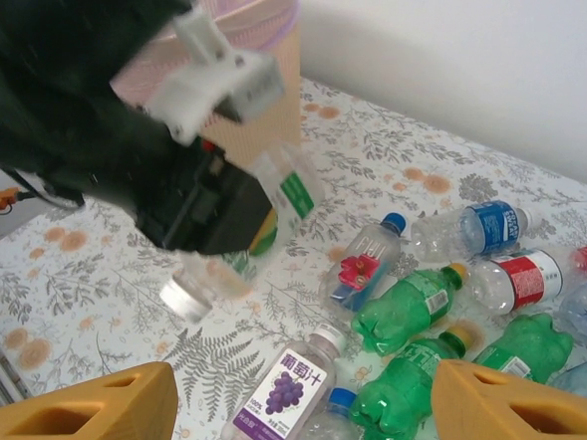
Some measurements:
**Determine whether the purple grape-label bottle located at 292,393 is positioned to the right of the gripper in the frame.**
No

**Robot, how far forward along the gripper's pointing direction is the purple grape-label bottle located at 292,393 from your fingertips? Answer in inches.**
8.4

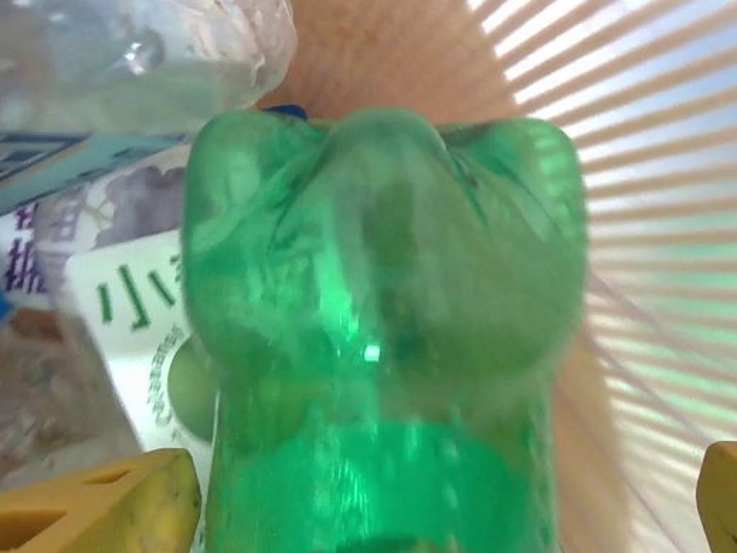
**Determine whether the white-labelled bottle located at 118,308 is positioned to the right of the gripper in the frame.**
No

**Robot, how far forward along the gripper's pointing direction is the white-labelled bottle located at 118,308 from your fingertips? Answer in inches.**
1.1

